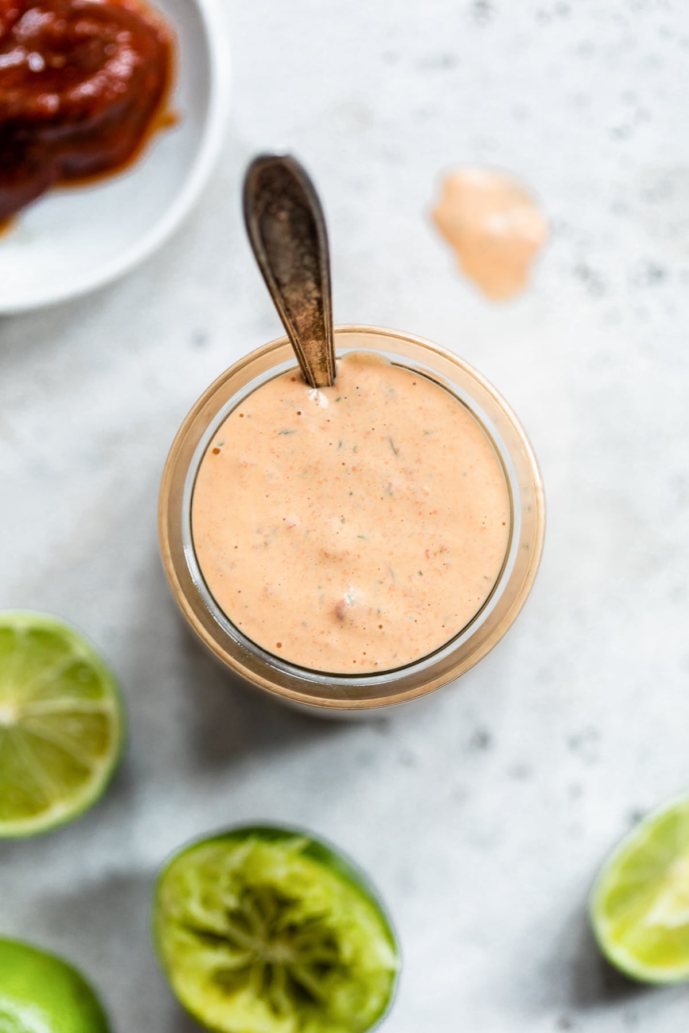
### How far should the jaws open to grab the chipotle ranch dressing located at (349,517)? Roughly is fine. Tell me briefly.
Roughly 7 cm.

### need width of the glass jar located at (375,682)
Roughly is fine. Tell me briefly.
Something like 8 cm.

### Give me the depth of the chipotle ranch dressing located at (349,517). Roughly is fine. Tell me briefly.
31 cm.

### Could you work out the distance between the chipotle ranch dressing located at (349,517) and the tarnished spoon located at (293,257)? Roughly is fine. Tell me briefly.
It comes to 6 cm.

